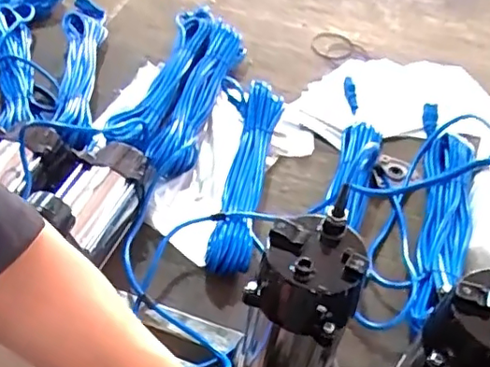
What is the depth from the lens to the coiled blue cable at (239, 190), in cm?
83.4
